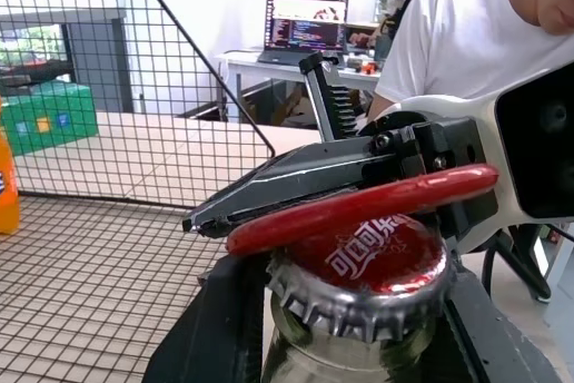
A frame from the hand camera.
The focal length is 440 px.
Which way, left or right, should you tell someone standing behind the camera and facing the same way to turn so the red bottle opener is straight ahead?
Answer:
right
The red bottle opener would linger in the frame longest under a pan in which direction, right or left?
Answer:
right
